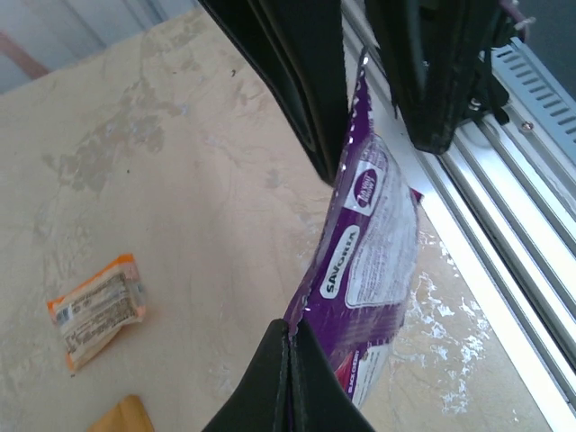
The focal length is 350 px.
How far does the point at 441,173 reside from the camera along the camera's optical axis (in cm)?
33.8

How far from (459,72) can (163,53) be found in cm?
48.5

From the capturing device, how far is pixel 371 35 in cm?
42.1

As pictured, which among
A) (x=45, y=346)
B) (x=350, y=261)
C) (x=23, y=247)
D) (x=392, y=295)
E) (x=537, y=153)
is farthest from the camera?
(x=23, y=247)

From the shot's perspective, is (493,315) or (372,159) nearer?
(372,159)

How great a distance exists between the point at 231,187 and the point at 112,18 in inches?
15.34

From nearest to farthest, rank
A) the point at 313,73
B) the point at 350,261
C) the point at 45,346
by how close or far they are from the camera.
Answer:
the point at 313,73 < the point at 350,261 < the point at 45,346

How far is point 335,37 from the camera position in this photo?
0.078 meters

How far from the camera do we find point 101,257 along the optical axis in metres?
0.378

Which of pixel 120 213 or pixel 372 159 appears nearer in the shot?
pixel 372 159

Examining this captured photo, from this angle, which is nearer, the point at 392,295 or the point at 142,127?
the point at 392,295

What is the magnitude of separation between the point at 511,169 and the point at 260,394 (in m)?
0.346

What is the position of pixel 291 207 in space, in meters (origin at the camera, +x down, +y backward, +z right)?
(-0.006, -0.354, 0.007)

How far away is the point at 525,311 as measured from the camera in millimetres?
281

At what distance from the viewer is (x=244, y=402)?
0.060 meters

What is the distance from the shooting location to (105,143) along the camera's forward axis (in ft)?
1.444

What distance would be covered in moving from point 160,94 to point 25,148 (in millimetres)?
200

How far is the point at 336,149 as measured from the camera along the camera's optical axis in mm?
98

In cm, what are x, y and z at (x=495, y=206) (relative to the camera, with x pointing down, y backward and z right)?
(-0.6, -31.4, 19.0)

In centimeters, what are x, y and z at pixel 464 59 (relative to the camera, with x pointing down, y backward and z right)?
(-3.8, -8.5, 4.4)

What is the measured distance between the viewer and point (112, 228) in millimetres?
389

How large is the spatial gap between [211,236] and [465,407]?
0.264 m

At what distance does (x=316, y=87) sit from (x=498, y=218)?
29.4 cm
